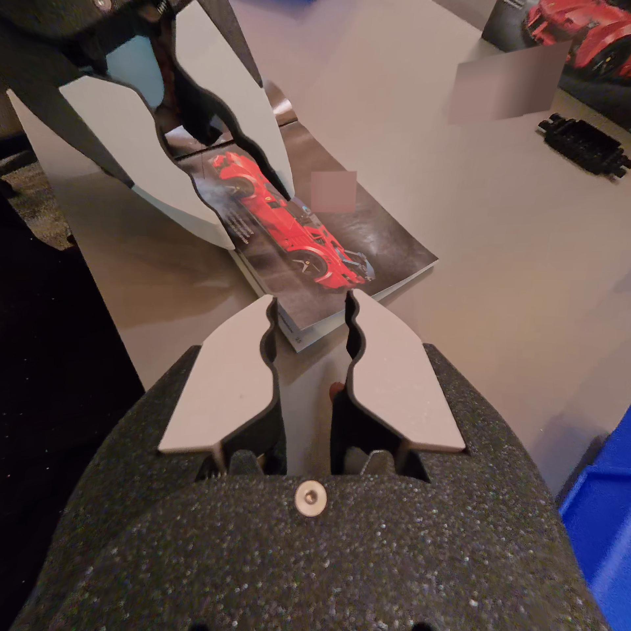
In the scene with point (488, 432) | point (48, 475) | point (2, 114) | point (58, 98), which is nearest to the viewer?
point (488, 432)

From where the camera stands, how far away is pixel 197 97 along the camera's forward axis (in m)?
0.136

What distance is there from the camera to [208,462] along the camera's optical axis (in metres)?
0.061

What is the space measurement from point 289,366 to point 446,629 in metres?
0.132

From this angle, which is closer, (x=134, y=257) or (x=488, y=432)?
(x=488, y=432)

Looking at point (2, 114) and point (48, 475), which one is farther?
point (2, 114)

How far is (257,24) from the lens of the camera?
1.068 ft

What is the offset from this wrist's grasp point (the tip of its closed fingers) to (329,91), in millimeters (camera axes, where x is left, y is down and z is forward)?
(-16, -230, 140)

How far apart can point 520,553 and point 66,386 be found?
0.245 meters

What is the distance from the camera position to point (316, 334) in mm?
171

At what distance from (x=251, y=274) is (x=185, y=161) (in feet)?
0.415

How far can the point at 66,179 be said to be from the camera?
0.204 metres

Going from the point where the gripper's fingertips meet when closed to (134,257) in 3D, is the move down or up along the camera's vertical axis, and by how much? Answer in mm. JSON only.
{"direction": "up", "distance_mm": 31}

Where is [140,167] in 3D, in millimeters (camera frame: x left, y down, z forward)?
(84, -71, 126)

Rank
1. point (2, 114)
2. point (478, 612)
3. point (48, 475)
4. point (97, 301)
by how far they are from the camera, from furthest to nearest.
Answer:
1. point (2, 114)
2. point (97, 301)
3. point (48, 475)
4. point (478, 612)

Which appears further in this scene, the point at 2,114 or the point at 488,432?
the point at 2,114

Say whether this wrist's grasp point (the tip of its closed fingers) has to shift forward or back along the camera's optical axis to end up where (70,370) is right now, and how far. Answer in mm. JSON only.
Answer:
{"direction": "forward", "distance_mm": 40}

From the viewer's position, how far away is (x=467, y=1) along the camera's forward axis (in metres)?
0.415

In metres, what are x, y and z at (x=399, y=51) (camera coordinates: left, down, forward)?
(-0.106, -0.332, 0.333)

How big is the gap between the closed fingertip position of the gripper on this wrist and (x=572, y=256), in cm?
23.2

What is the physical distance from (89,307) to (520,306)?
0.329 metres

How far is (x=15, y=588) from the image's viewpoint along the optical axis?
0.493 ft

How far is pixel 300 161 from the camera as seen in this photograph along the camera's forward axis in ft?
0.763

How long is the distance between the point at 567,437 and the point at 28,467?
1.078ft

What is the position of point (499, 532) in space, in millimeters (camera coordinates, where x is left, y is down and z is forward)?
(-33, 39, 48)

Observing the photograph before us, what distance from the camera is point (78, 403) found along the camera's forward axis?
18.1cm

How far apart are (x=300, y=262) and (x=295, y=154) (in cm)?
12.1
